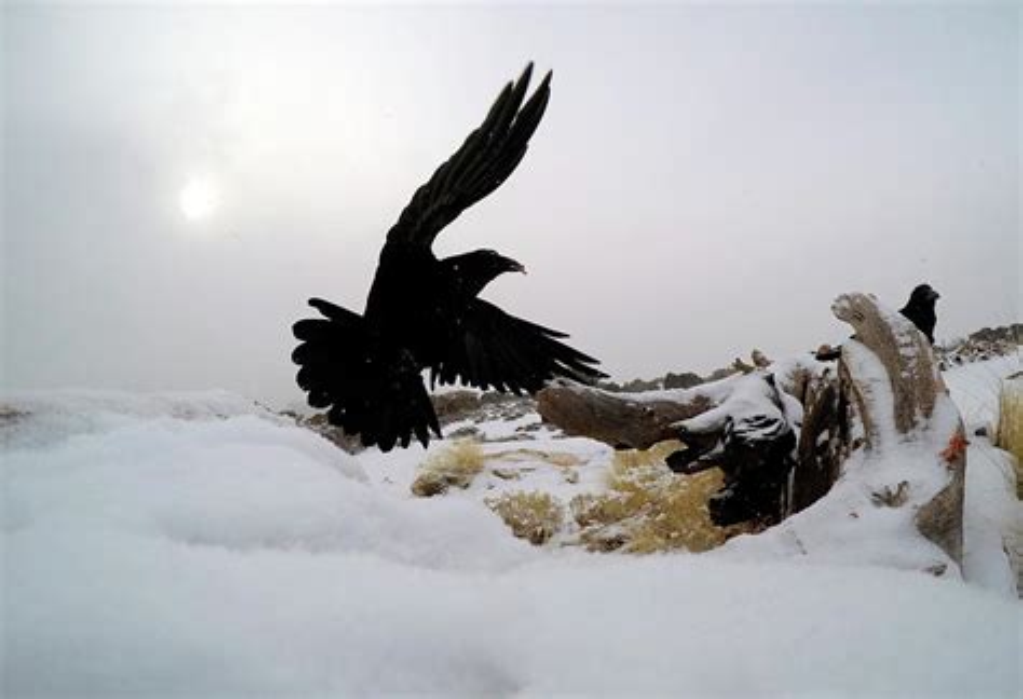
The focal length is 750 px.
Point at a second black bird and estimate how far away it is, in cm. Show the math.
Location: (922, 309)
Edge pixels: (920, 285), (933, 344)
Span in pixels = √((933 - 920)² + (344 - 285)²) = 60 px
Real span ≈ 21.8 cm
Distance from the camera = focal length · real span / span in pixels = 750 · 21.8 / 60 = 272.5 cm
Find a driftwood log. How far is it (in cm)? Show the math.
Location: (827, 419)
Edge pixels: (538, 406), (961, 423)
Span in pixels = √((961 - 538)² + (423 - 406)²) = 423 px
Real span ≈ 125.9 cm
Distance from the camera = focal length · real span / span in pixels = 750 · 125.9 / 423 = 223.2 cm
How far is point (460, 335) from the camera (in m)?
2.74
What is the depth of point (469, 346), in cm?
275.4
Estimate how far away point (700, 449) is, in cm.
237.5
